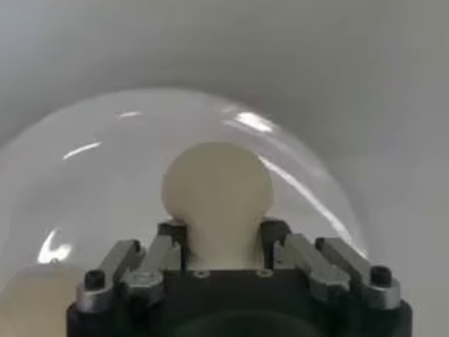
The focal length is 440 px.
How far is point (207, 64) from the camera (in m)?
0.324
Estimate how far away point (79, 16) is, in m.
0.312
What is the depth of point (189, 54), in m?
0.322
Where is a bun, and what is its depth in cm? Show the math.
Pixel: (215, 192)
Edge pixels: (164, 205), (271, 205)
Apparent size = 271 - 164 = 107 px
Actual size ≈ 5.5 cm
Distance = focal length × actual size / apparent size = 440 × 5.5 / 107 = 22.6 cm
